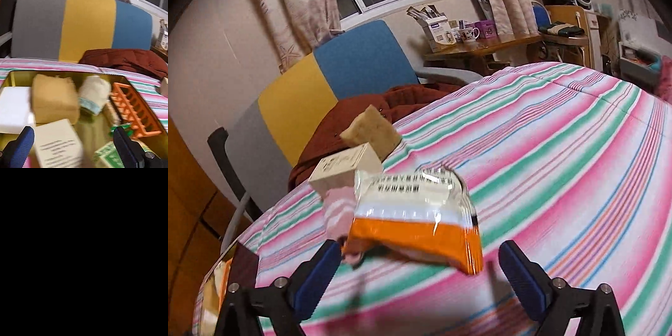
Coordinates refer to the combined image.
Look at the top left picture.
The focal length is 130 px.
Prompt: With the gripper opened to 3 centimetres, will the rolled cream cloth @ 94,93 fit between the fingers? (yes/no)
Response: no

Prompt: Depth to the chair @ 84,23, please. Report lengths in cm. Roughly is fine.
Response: 83 centimetres from the camera.

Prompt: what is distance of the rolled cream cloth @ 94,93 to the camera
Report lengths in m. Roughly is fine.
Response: Estimated at 0.23 metres.

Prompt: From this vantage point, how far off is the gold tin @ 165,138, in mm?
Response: I'd estimate 162 millimetres.

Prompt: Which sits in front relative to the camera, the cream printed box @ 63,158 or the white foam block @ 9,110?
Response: Should be the cream printed box.

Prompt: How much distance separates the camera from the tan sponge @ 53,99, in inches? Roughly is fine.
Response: Roughly 8 inches.

